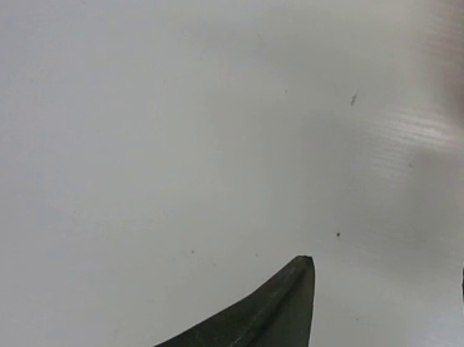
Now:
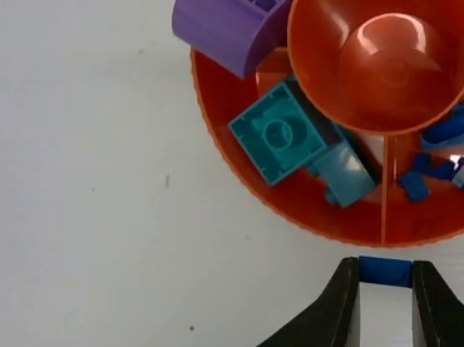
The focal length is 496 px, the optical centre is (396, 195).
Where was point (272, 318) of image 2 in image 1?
[412, 243]
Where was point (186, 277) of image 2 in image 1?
[345, 188]
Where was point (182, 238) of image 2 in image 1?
[352, 153]
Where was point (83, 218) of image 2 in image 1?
[269, 114]
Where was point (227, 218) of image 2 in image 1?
[397, 145]
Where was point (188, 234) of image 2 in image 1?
[358, 151]
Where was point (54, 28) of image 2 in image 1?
out of view
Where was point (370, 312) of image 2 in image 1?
out of view
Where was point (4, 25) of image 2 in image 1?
out of view
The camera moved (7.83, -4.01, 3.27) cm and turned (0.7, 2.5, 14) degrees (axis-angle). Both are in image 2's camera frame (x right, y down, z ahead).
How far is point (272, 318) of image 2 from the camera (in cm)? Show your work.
In image 1: (412, 243)
Lens distortion: small
Corrected for the turn = (412, 243) rotated by (-0.7, -2.5, -14) degrees = (402, 246)
Parallax in x = 402 − 272 = 130 px
Pixels from centre = 402 − 396 = 6 px
Depth = (focal length × move right − pixels from centre × move ahead) ÷ parallax = (496 × 7.83 − 6 × 3.27) ÷ 130 = (3883.68 − 19.62) ÷ 130 = 3864.06 ÷ 130 = 29.7 cm
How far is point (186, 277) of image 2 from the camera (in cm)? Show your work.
In image 1: (345, 188)
Lens distortion: small
Corrected for the turn = (345, 188) rotated by (-0.7, -2.5, -14) degrees = (324, 209)
Parallax in x = 324 − 186 = 138 px
Pixels from centre = 324 − 396 = -72 px
Depth = (focal length × move right − pixels from centre × move ahead) ÷ parallax = (496 × 7.83 − (-72) × 3.27) ÷ 138 = (3883.68 − (-235.44)) ÷ 138 = 4119.12 ÷ 138 = 29.8 cm
